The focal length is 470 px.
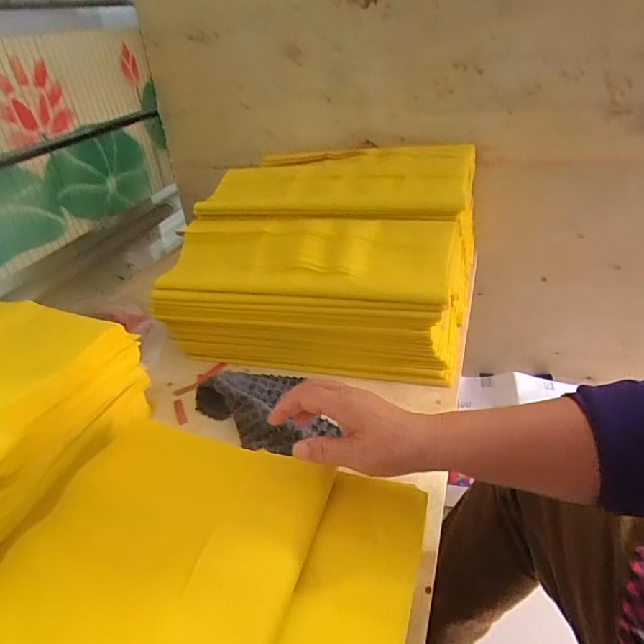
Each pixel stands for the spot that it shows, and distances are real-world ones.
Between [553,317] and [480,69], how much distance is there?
472 mm

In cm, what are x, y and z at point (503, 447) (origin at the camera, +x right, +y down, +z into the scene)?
(13.6, 9.4, 35.0)

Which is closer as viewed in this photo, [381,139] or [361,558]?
[361,558]

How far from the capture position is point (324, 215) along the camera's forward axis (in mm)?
607

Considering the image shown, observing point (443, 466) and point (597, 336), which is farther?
point (597, 336)

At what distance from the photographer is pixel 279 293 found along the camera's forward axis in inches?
21.31

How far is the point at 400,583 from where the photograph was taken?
34.3 centimetres

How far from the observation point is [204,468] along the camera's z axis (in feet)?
1.407

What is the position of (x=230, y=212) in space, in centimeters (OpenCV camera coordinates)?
(-12.6, -15.1, 64.5)

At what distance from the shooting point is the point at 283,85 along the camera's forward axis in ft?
2.831

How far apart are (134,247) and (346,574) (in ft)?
2.865

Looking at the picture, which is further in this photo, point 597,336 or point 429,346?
point 597,336

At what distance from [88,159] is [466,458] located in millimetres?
783

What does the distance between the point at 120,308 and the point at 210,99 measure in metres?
0.452

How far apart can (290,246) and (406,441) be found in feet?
1.000

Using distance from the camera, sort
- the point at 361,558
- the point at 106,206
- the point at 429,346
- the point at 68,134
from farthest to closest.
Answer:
the point at 106,206, the point at 68,134, the point at 429,346, the point at 361,558

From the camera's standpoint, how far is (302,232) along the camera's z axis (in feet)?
1.936

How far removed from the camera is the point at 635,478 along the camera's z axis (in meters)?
0.336

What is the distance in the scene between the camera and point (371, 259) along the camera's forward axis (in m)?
0.545

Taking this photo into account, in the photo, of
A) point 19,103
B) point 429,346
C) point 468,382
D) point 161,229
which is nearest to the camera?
point 429,346

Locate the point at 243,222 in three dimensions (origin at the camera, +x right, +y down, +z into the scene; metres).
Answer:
(-0.105, -0.133, 0.628)

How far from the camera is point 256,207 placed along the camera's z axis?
638 mm

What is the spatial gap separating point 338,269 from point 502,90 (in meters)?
0.558
